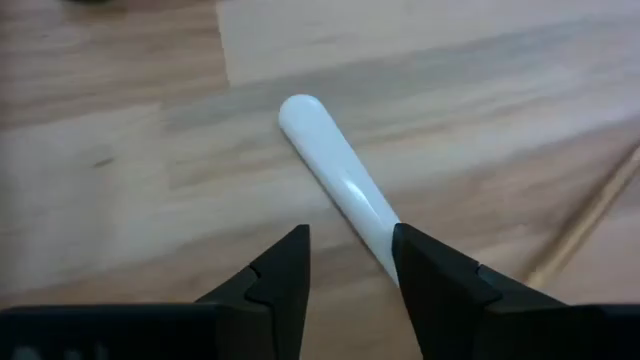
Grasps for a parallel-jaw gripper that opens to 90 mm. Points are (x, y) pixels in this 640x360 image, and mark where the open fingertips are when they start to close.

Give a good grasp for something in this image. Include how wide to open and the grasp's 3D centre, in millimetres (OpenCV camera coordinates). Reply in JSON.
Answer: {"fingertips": [[298, 206], [383, 148]], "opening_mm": 39, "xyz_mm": [7, -2, 121]}

